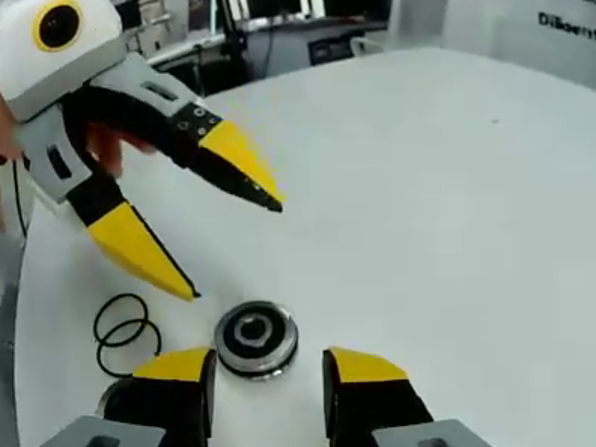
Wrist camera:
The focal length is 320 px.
**Question:** What is the distance between the camera and the spot at (x=32, y=292)? Round it.
**Answer:** 20 centimeters.

**Question:** Tell me how far into the scene the spot at (x=367, y=27) sits, measured from the camera. Round it.
**Answer:** 191 centimeters.

**Question:** Depth estimate for the spot at (x=492, y=259), please. Round it.
**Answer:** 19 centimeters.

**Question:** Is the camera closer to the spot at (x=438, y=23) than to the spot at (x=155, y=334)?
**Answer:** No.

**Question:** Find the real distance, not the image one, between the spot at (x=367, y=27) and the spot at (x=492, y=259). Round it.
**Answer:** 225 centimeters.

**Question:** Estimate, in the real 3D scene, the distance from the spot at (x=50, y=48) to the spot at (x=155, y=334). Round it.
**Answer:** 17 centimeters.

**Question:** distance from camera to the spot at (x=423, y=41)? Round it.
**Answer:** 142 centimeters.

**Question:** What is the depth value of the spot at (x=50, y=48)? Round it.
**Answer:** 10 centimeters.

